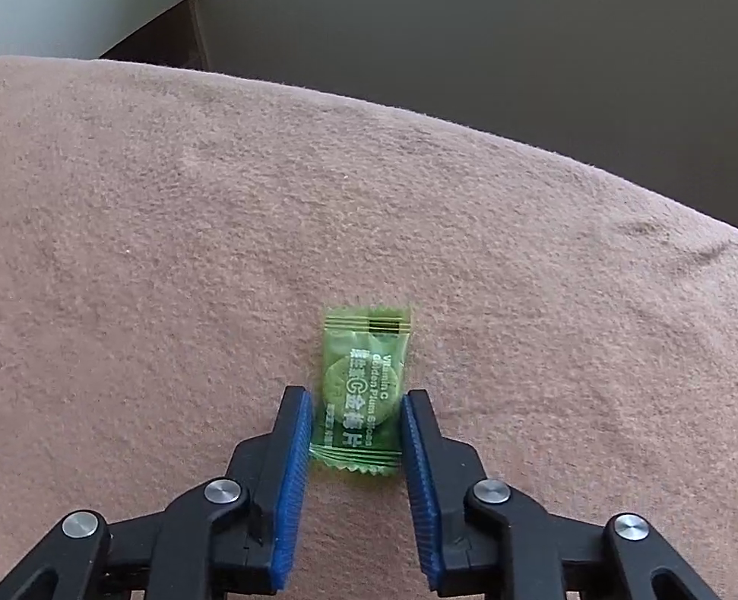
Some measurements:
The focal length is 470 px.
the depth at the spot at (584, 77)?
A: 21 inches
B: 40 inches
A: 21 inches

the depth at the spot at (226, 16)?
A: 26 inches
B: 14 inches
A: 26 inches

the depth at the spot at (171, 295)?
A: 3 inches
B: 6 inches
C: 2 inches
B: 6 inches

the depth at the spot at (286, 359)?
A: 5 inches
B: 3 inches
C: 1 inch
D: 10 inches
A: 5 inches

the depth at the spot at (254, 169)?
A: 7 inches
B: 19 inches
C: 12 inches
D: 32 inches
A: 7 inches

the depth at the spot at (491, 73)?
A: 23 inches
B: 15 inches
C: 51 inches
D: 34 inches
A: 23 inches

